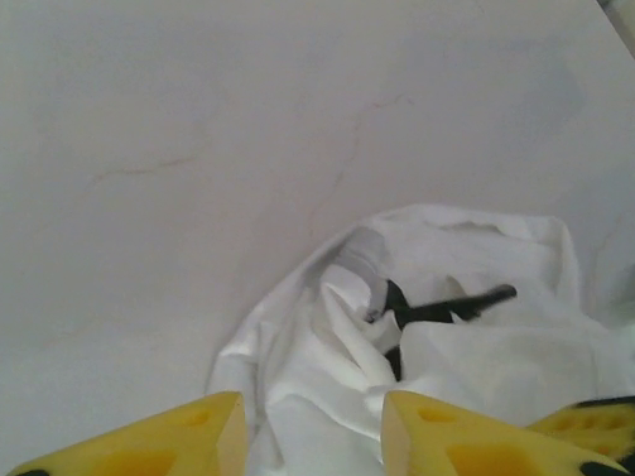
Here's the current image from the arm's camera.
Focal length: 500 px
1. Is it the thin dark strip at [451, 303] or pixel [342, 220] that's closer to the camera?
The thin dark strip at [451, 303]
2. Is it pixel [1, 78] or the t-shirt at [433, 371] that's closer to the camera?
The t-shirt at [433, 371]
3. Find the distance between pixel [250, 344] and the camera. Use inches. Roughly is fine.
13 inches
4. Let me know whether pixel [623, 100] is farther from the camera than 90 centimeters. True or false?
False
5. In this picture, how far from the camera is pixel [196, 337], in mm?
317 millimeters
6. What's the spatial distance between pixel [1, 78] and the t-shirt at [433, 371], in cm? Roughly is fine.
35 centimeters
